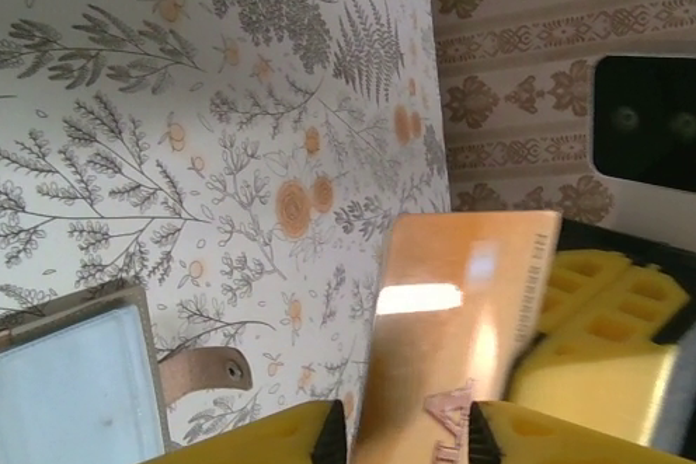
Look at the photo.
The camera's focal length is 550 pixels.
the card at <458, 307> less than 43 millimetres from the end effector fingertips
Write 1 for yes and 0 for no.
1
